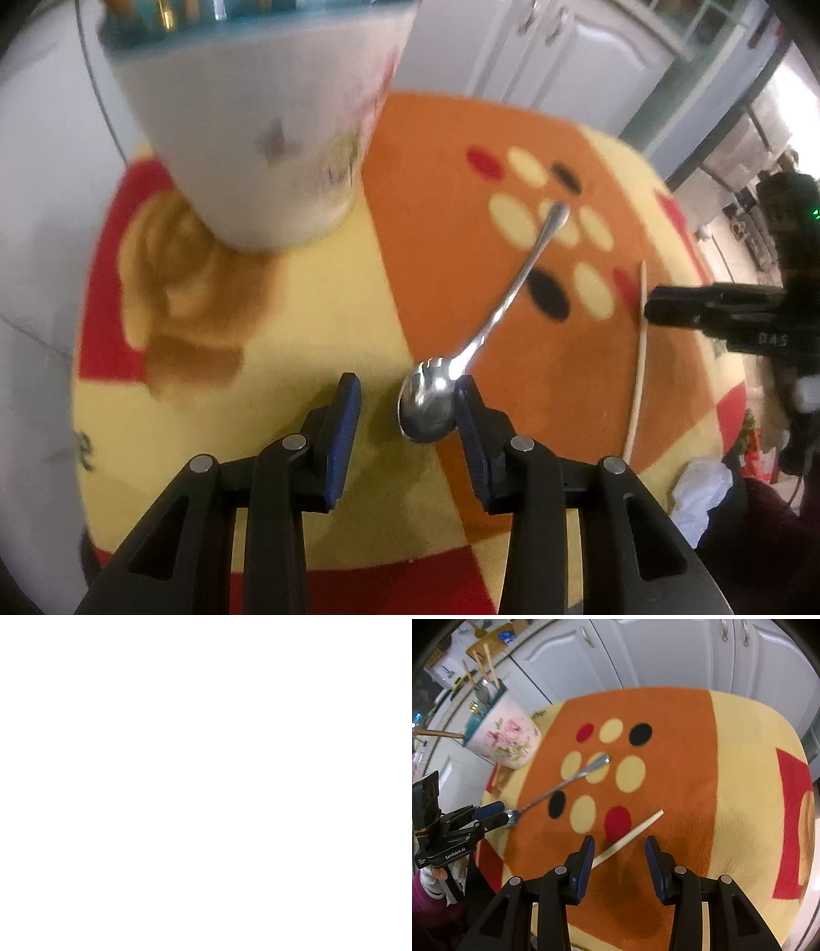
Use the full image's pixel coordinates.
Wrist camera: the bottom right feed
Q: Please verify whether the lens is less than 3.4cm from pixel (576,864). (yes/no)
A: No
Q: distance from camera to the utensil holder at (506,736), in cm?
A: Roughly 17.3cm
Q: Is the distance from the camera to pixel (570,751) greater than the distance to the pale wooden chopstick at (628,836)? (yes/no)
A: Yes
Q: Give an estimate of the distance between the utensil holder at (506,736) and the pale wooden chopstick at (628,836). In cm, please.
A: Roughly 21.5cm
